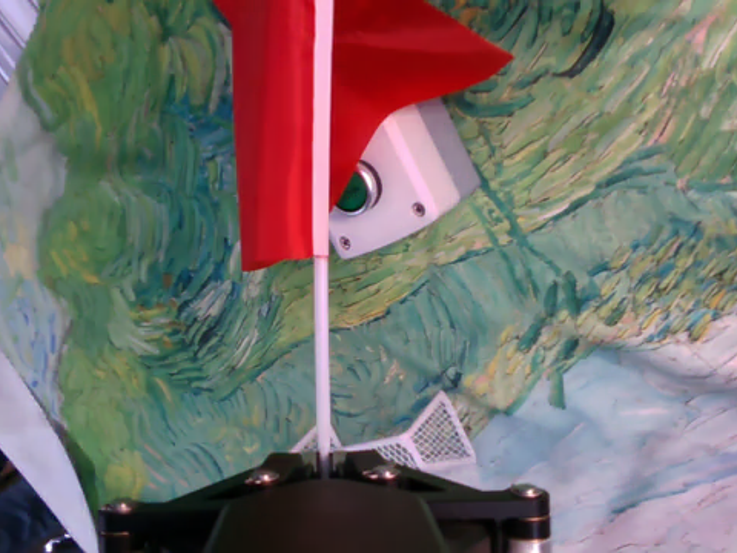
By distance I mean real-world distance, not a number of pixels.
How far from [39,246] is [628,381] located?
515 millimetres

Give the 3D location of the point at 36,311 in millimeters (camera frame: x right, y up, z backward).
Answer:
(-329, -34, -672)

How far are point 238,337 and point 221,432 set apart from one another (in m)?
0.106

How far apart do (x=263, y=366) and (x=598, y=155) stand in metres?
0.305

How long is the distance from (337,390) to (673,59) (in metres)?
0.319

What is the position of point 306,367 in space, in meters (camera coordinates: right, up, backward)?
(-0.049, -0.072, -0.542)

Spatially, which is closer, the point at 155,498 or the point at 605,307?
the point at 605,307

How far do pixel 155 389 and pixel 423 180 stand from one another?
1.247ft

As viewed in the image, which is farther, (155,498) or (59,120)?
(155,498)

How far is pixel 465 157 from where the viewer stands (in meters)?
0.424

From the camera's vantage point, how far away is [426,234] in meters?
0.457

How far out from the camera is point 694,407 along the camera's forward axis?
41.8 cm

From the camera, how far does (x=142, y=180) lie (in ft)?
1.797

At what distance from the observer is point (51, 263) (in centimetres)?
63.5

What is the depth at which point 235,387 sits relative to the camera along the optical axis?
0.584m

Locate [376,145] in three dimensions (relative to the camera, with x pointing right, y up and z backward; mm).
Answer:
(4, 70, -372)

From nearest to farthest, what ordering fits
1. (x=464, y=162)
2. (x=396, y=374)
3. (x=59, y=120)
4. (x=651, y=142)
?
1. (x=651, y=142)
2. (x=464, y=162)
3. (x=396, y=374)
4. (x=59, y=120)

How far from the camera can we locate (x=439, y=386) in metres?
0.491

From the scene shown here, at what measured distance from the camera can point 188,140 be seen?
20.21 inches

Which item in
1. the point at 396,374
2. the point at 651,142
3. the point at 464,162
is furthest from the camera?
the point at 396,374

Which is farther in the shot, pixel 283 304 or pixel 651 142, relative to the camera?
pixel 283 304

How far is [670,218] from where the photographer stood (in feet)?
1.277

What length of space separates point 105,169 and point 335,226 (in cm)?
26.2
